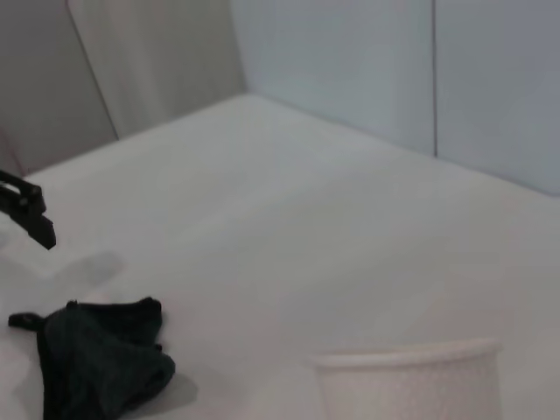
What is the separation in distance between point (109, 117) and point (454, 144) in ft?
6.02

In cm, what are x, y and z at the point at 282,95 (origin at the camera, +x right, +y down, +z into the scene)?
(-0.5, -16.4, 74.9)

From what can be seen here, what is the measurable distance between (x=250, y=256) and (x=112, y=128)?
1.84 metres

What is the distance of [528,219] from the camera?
0.43m

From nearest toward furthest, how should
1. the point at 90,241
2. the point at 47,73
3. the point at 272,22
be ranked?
the point at 90,241
the point at 272,22
the point at 47,73

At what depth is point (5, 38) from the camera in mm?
1804

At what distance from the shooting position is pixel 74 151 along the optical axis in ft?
6.80

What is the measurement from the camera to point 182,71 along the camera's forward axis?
51.38 inches

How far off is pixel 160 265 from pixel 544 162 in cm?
33.5

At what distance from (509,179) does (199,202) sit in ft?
0.98

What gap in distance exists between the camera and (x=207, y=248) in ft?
1.56

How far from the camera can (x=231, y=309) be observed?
1.312 feet

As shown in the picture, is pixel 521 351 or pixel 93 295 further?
pixel 93 295

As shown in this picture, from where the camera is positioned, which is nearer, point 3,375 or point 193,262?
point 3,375

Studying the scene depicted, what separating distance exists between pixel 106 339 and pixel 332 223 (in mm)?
218

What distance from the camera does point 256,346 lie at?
0.36 metres

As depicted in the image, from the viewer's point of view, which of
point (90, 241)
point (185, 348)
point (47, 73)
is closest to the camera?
point (185, 348)

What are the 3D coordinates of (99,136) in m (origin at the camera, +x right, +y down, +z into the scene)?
(-0.736, -0.299, 2.106)

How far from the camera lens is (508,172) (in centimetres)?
47.2

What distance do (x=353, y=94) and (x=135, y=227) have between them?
0.937 feet

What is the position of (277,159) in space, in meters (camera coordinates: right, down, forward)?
(-0.009, -0.060, 0.606)

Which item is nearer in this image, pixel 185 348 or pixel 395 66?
pixel 185 348

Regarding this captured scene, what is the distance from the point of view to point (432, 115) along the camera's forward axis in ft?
1.71
